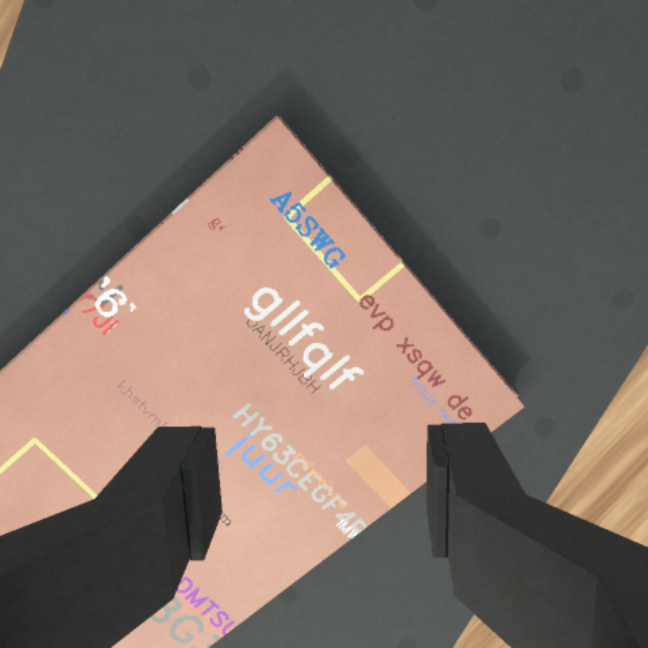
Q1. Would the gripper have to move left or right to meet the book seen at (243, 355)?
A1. left

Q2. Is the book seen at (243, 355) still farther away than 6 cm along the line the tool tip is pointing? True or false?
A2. true

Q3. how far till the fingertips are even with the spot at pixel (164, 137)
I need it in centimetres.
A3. 12.9 cm

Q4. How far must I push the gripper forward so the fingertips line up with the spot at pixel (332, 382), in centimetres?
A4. 11.6 cm

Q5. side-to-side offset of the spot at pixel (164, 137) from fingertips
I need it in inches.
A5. 2.4 in left

